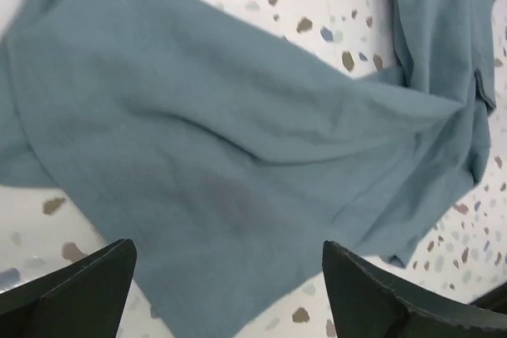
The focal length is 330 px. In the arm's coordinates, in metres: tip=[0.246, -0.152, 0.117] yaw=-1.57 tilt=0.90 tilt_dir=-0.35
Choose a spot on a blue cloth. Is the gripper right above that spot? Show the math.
Blue cloth: at (203, 140)
Where the gripper would land: (176, 222)
Gap right in the picture ≈ 0.021 m
Gap up in the picture ≈ 0.063 m
Picture right, in the arm's axes = (cos(yaw), sin(yaw)) = (cos(-1.57), sin(-1.57)) = (0.001, -1.000)
Picture up, in the arm's axes = (-sin(yaw), cos(yaw)) = (1.000, 0.001)
Move = gap right · picture right + gap up · picture up = 0.021 · (0.001, -1.000) + 0.063 · (1.000, 0.001) = (0.063, -0.021) m
New position = tip + move = (0.246, -0.152) + (0.063, -0.021) = (0.309, -0.173) m
Length of the move = √(0.063² + (-0.021)²) = 0.066 m
Lined up (within 0.02 m)? 0.066 ≥ 0.02, so no
